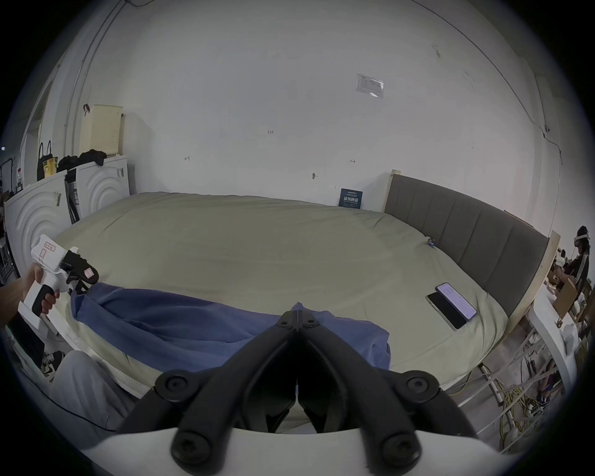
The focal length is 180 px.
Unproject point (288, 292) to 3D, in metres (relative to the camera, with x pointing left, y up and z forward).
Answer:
(0.021, -0.123, 0.392)

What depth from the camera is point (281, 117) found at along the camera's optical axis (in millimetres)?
1022

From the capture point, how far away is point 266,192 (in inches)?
49.11

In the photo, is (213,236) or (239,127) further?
(239,127)

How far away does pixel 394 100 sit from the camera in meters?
0.948

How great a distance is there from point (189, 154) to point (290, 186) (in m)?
0.836

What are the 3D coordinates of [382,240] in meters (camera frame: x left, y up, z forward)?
(-0.360, -0.010, 0.693)

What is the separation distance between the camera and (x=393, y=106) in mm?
973

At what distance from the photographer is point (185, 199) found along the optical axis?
3.143ft

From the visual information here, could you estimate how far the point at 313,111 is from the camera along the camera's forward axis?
1.011 metres

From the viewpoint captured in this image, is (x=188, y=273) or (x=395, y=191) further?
(x=395, y=191)

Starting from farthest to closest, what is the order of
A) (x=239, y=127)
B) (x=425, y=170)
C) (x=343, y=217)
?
(x=425, y=170) > (x=239, y=127) > (x=343, y=217)

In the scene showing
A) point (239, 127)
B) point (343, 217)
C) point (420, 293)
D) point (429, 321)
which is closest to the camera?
point (429, 321)

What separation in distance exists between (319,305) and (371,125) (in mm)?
1291

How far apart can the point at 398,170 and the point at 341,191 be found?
1.572 ft

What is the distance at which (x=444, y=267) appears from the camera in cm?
52.9

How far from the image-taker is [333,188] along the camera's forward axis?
125.6cm

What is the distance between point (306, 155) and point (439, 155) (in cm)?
122.4

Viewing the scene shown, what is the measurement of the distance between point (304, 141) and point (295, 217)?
0.638m

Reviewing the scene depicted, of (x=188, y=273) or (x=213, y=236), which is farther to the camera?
(x=213, y=236)

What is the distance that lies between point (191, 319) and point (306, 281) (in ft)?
0.916

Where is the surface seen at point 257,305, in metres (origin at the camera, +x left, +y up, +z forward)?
(0.083, -0.139, 0.342)

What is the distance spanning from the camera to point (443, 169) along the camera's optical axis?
1.175m
